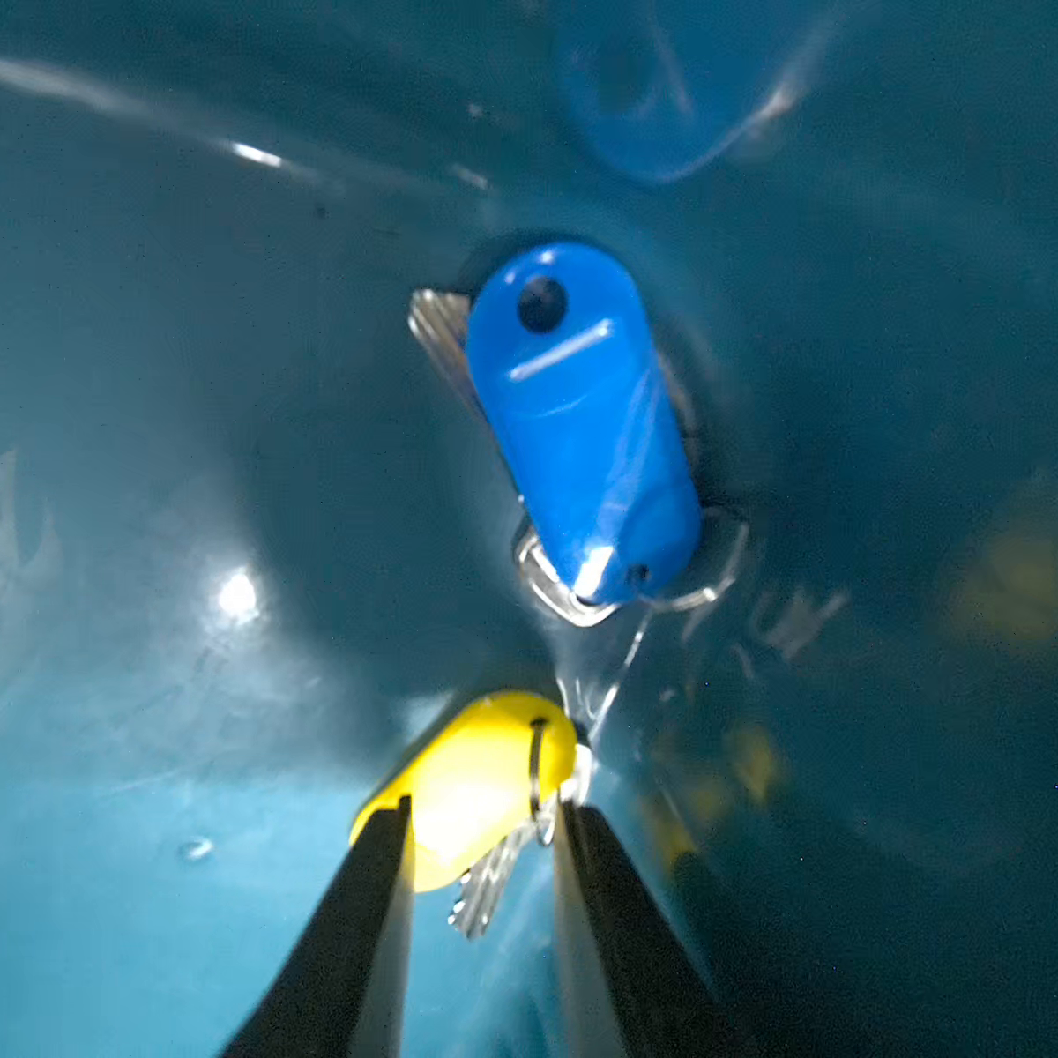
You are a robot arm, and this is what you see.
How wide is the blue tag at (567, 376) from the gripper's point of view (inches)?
approximately 0.9 inches
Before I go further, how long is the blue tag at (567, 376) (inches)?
approximately 2.0 inches
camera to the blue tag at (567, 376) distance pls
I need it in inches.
approximately 3.0 inches
